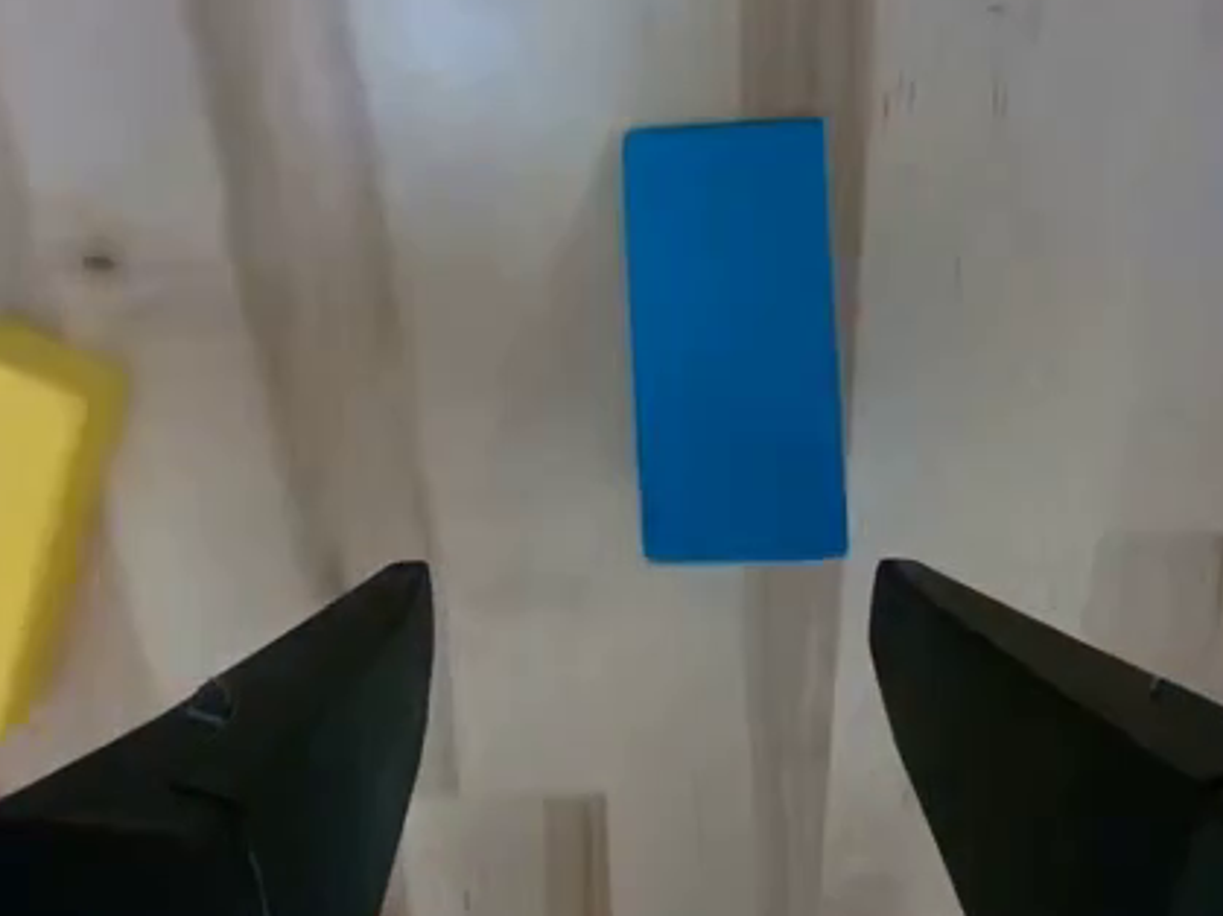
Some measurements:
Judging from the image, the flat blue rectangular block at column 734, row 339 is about 59 millimeters long.
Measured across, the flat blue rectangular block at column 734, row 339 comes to 27 millimeters.
